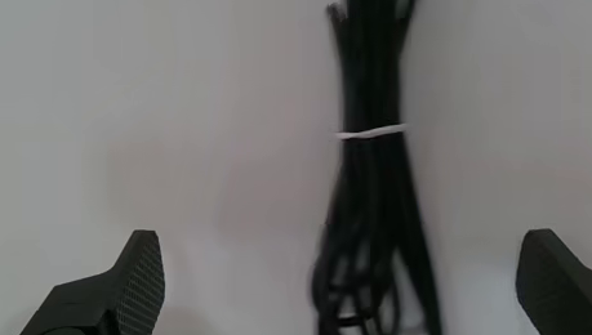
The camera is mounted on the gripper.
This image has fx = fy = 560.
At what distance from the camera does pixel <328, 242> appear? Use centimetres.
Approx. 17.0 cm
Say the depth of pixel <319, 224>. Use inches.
Approx. 6.9 in
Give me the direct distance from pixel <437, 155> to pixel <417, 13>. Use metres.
Approx. 0.041 m
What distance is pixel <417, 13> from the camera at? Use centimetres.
Approx. 16.2 cm
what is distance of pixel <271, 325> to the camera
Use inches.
Approx. 7.2 in
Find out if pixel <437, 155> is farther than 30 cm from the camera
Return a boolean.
False
